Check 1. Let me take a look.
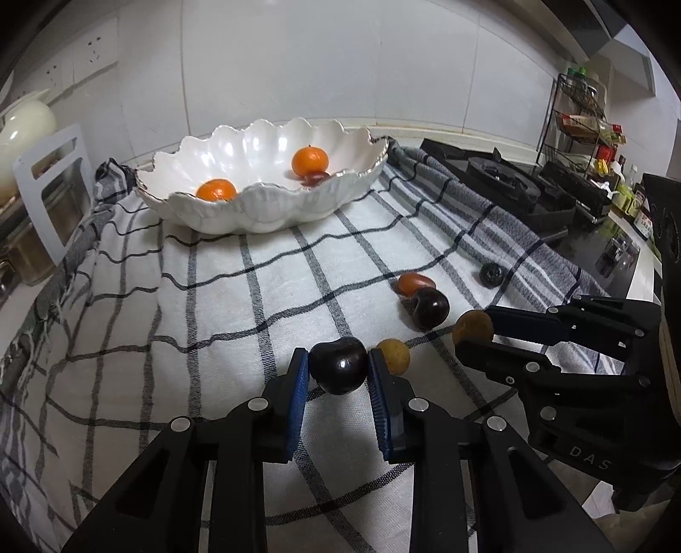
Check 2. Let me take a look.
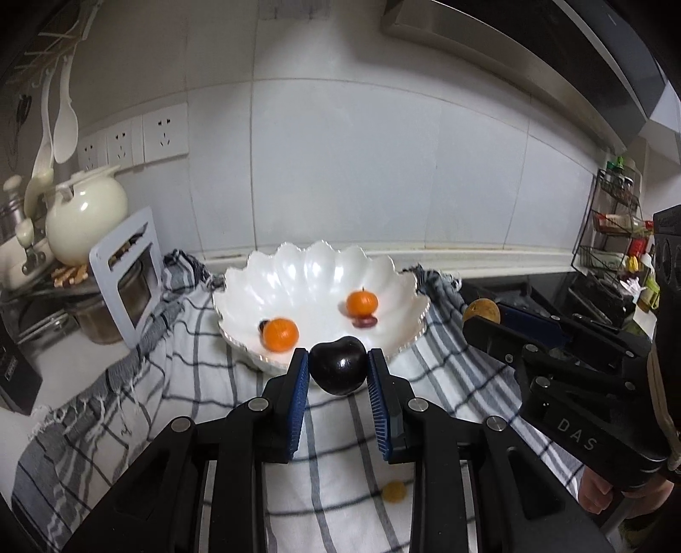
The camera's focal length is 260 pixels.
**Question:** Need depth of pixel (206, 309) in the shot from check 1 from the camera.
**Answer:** 177 mm

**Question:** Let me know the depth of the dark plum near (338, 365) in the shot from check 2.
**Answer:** 114 mm

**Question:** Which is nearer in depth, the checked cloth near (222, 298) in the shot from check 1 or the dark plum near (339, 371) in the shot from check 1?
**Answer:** the dark plum

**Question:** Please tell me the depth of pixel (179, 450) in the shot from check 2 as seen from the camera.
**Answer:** 53 mm

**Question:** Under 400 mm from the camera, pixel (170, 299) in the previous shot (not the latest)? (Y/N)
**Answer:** Y

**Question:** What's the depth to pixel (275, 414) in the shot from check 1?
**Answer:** 78 mm

